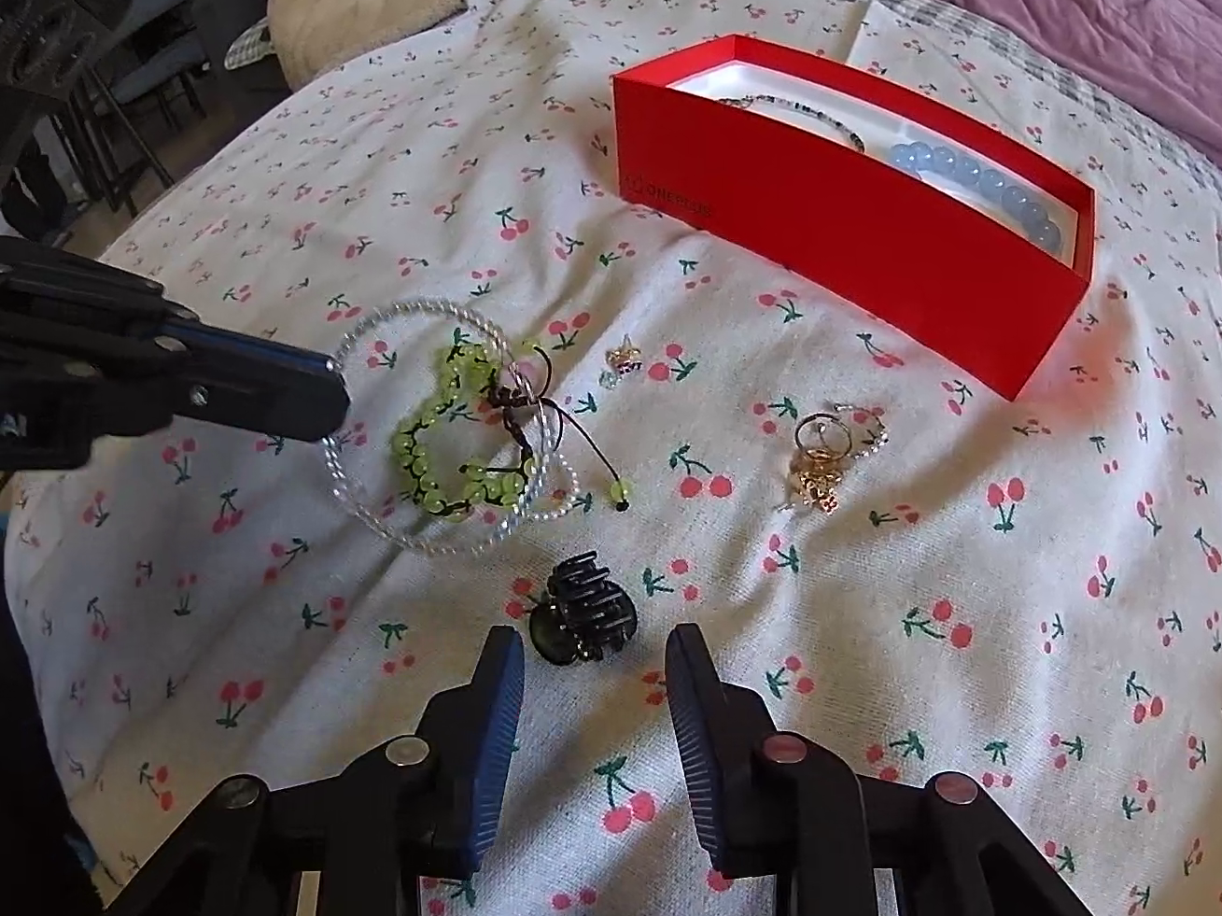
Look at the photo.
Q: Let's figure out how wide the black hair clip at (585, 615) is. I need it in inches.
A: 0.9
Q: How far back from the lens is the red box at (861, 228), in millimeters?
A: 156
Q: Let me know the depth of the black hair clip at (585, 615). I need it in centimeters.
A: 12.6
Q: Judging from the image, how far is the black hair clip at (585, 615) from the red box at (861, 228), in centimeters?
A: 14.5
